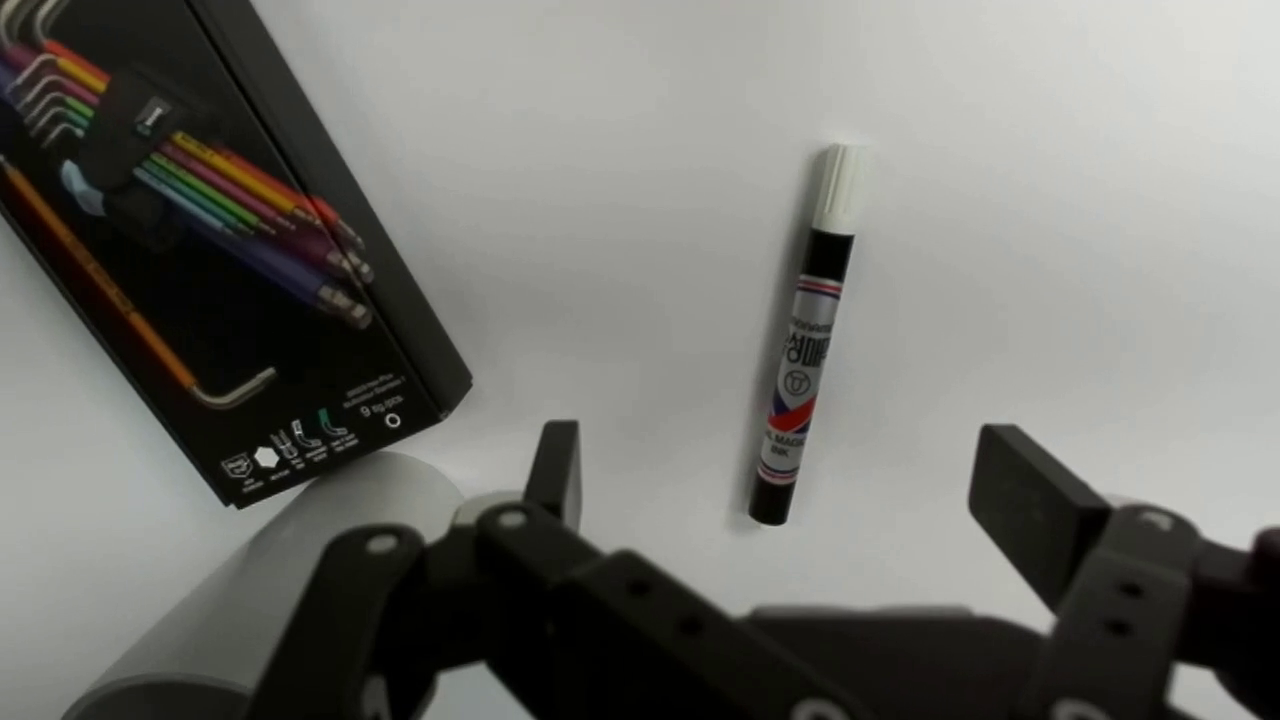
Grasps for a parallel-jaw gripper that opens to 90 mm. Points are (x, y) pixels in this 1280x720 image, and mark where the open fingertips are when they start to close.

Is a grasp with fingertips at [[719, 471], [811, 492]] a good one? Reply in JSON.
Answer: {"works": false, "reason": "off_balance"}

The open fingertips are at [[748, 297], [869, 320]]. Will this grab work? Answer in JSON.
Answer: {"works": true}

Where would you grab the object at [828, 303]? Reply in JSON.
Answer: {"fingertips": [[750, 338], [851, 356]]}

